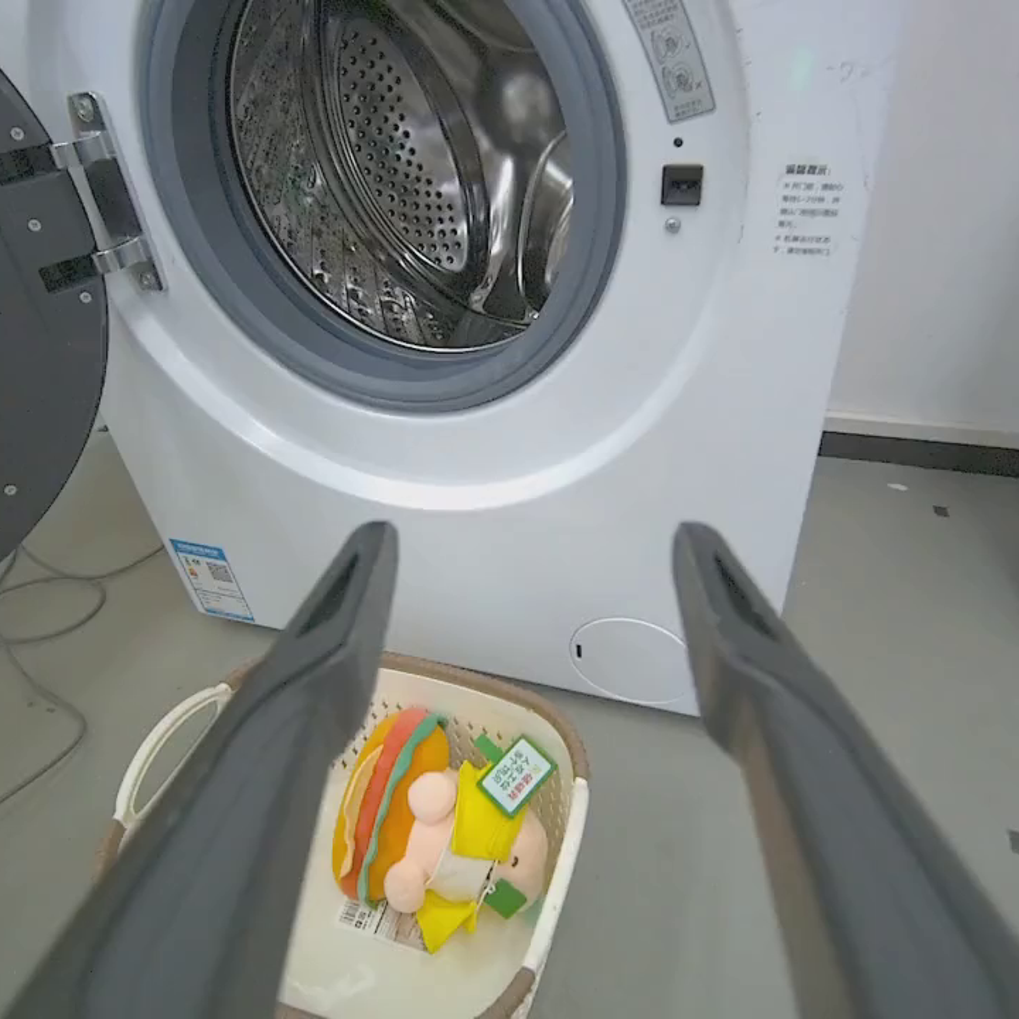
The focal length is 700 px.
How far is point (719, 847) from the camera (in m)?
0.576
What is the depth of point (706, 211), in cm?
39.8
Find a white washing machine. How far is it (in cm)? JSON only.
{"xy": [433, 238], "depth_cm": 85.7}
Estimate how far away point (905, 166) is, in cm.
76.9
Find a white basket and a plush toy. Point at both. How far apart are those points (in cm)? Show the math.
White basket: at (364, 974), depth: about 50.7 cm
Plush toy: at (433, 854), depth: about 49.7 cm
Gap across the image: about 11.0 cm
Depth gap = 50.7 - 49.7 = 1.0 cm
Straight-line distance = sqrt(gap across the image^2 + depth gap^2) = sqrt(11.0^2 + 1.0^2) = 11.0 cm
